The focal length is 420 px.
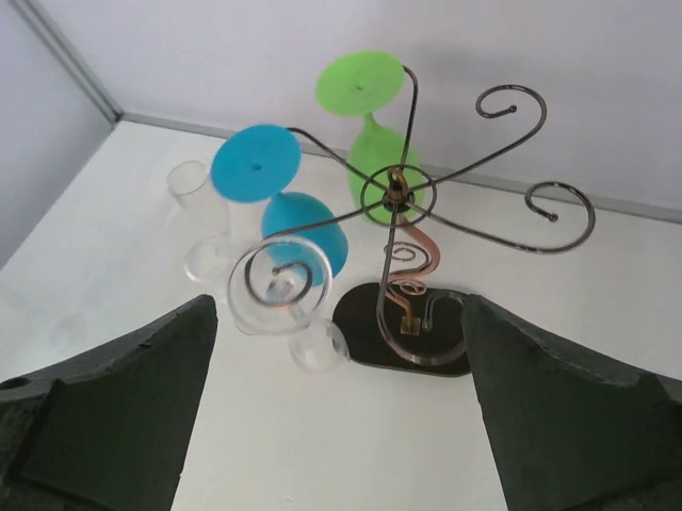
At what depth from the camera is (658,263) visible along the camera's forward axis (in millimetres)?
587

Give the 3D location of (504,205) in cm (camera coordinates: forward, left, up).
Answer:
(66.7, -25.7, 7.9)

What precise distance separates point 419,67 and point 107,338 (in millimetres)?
620

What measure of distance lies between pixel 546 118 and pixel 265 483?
2.017ft

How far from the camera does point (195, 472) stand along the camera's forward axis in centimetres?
53.4

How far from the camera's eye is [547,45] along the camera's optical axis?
49.0cm

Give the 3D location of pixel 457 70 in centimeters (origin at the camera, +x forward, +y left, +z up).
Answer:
(56.1, -15.3, 25.0)

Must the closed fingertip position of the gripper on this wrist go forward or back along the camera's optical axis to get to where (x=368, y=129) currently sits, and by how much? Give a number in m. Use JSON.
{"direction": "forward", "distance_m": 0.235}

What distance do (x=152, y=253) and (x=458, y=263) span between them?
51.1 centimetres

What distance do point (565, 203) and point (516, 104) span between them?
0.187 m

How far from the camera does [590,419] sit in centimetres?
7.3

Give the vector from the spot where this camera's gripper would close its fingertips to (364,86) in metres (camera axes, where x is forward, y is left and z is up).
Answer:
(0.191, -0.019, 0.155)

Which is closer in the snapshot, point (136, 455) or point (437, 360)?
point (136, 455)

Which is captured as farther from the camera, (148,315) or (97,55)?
(97,55)

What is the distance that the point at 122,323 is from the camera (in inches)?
25.82

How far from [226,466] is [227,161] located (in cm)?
40.6

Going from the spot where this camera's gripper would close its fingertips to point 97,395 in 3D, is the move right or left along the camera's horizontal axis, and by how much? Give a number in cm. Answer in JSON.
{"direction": "left", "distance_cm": 4.4}

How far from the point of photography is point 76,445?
0.071m

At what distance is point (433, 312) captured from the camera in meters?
0.581

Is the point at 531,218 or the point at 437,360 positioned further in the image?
the point at 531,218

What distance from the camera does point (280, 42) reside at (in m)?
0.615

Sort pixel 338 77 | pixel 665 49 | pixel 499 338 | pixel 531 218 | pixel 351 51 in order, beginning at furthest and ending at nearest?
pixel 531 218
pixel 351 51
pixel 665 49
pixel 338 77
pixel 499 338

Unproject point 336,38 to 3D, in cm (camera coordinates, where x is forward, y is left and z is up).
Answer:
(58.0, 1.2, 30.4)

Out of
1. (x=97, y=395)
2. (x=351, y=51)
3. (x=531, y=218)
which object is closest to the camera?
(x=97, y=395)

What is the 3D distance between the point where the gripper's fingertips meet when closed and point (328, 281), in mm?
120

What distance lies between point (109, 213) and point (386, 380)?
0.596 metres

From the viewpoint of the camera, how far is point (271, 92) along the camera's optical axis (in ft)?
2.341
